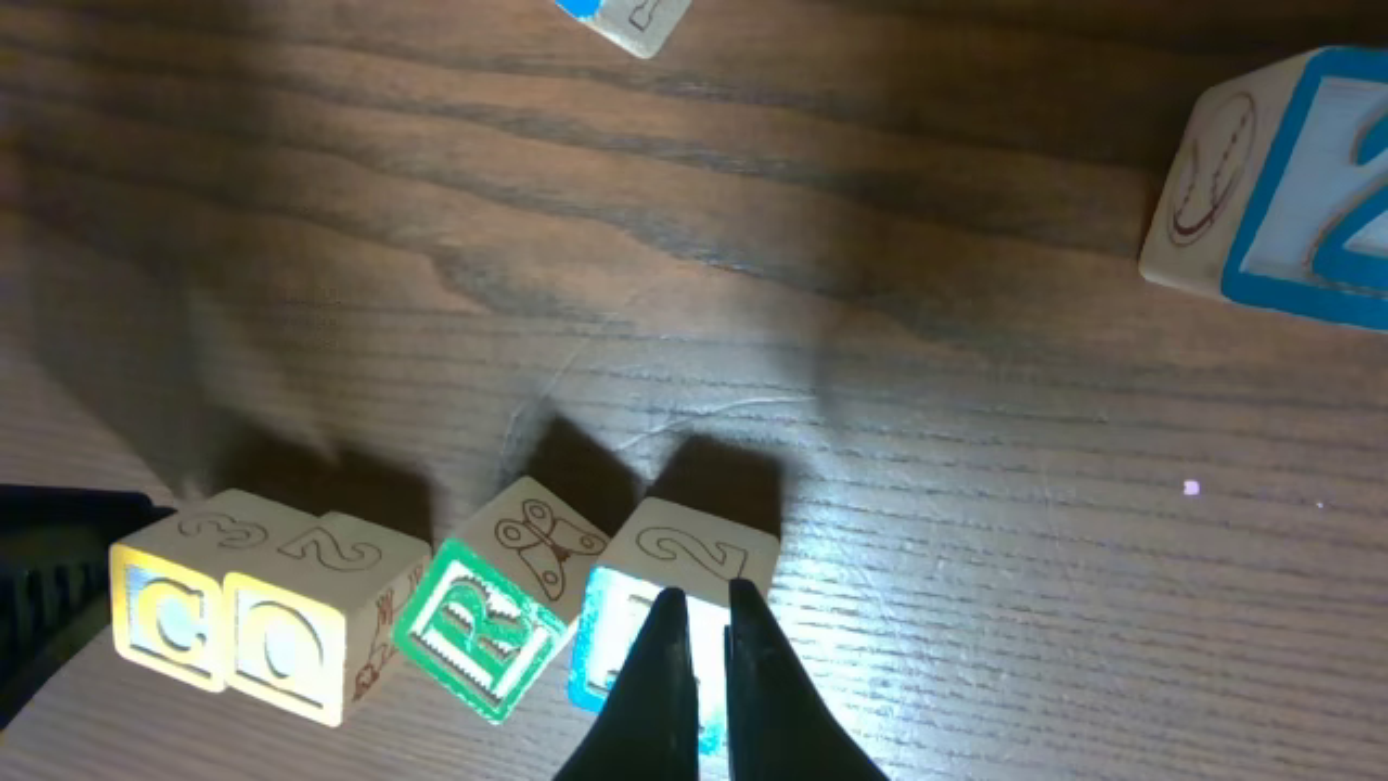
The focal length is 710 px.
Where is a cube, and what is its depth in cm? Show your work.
Pixel: (1269, 224)
Opposite edges: (1264, 70), (1264, 306)
Size in pixels = 306 - 70 = 236 px
True size ~ 3.0 cm
Depth = focal length * true size / size in pixels = 710 * 3.0 / 236 = 9.0 cm
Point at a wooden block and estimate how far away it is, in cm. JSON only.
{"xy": [682, 549], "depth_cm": 12.8}
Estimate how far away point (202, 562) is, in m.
0.146
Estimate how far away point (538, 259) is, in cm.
14.1
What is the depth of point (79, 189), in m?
0.166
